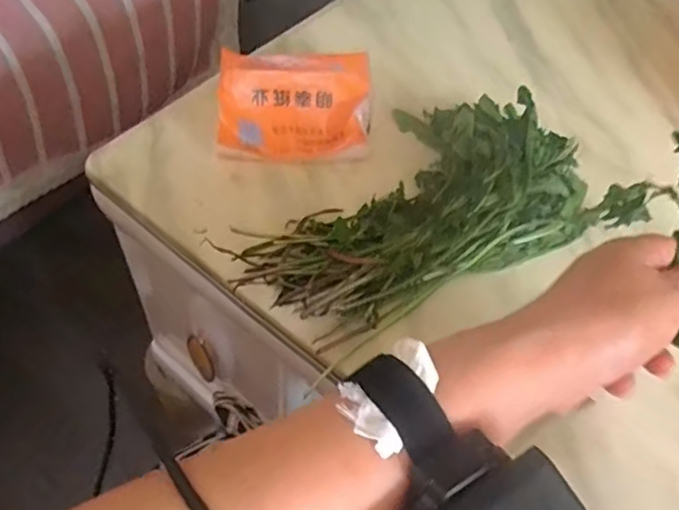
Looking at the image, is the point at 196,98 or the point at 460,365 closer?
the point at 460,365

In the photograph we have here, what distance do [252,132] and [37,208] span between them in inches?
25.81

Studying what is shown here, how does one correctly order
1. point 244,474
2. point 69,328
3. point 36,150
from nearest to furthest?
point 244,474
point 36,150
point 69,328

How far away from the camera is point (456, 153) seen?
0.495 meters

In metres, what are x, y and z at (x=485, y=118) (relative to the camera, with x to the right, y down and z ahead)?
(0.122, -0.114, 0.504)

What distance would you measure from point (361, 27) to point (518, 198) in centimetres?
27.1

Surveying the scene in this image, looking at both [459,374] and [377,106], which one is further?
[377,106]

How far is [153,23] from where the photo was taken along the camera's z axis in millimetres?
960

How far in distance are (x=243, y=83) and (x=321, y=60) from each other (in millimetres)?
74

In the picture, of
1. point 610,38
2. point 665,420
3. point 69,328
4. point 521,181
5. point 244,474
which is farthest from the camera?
point 69,328

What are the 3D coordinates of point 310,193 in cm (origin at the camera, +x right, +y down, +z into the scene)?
(-2.4, -5.0, 49.3)

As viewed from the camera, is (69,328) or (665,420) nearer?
(665,420)

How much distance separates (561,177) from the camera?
0.493 meters

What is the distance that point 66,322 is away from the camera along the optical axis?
1166mm

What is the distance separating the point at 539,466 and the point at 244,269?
26.8cm

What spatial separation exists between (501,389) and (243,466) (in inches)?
4.24

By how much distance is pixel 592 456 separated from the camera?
38.9cm

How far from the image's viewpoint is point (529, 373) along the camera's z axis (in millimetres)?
252

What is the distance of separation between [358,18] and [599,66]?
25.1 cm

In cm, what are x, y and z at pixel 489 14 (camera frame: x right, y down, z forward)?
(16.4, -26.2, 65.8)

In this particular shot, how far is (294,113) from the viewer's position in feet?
1.655

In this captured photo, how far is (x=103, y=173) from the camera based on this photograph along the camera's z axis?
49.5 centimetres

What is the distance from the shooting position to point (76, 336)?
1192 millimetres
